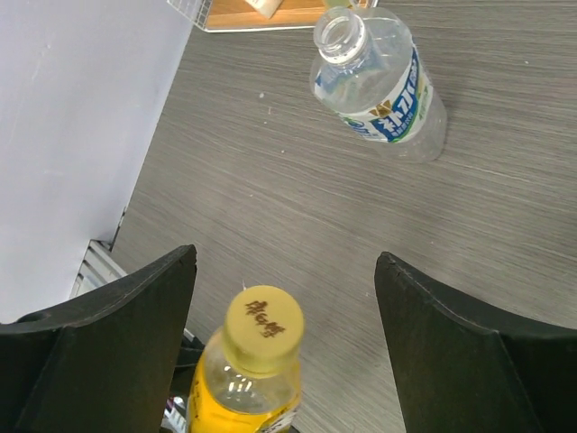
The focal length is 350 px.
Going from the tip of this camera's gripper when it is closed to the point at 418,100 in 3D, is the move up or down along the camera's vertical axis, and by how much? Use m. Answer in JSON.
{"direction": "up", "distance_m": 0.103}

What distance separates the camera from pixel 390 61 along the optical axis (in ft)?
0.731

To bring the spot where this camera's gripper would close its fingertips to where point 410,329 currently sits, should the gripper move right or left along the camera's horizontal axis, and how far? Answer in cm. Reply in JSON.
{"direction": "right", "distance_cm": 3.9}

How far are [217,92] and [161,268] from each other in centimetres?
48.2

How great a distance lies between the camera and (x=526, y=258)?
0.297m

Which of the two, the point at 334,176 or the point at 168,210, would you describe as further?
the point at 168,210

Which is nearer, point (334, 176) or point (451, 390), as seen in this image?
point (451, 390)

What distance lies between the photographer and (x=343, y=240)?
39.4cm

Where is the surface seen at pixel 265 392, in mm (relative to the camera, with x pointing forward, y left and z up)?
(151, 10, -76)

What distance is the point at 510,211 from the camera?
0.309 m

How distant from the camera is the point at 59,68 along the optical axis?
541 mm

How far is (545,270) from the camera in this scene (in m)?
0.289

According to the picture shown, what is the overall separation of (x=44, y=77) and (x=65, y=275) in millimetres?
365

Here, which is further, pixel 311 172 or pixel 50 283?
pixel 50 283

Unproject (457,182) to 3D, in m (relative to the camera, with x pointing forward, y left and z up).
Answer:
(0.336, -0.161, 0.032)

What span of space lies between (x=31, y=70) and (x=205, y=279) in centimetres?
40.3

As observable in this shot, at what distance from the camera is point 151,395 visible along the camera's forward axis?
0.104 metres

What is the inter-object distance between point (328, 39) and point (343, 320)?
279mm

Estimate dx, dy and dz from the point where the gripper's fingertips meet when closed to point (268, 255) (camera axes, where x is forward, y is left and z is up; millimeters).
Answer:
(299, 25, -32)

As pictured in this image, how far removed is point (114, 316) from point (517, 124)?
35.6 centimetres

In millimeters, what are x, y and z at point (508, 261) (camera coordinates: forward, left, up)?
(304, -191, -39)

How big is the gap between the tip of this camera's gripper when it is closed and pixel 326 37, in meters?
0.144

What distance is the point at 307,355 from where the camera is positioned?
398mm

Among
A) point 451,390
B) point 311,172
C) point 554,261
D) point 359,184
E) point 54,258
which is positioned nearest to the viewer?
point 451,390

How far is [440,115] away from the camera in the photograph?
1.041 ft

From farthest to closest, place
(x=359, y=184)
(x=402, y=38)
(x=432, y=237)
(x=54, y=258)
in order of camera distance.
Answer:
(x=54, y=258) > (x=359, y=184) > (x=432, y=237) > (x=402, y=38)

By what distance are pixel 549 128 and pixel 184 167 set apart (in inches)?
18.65
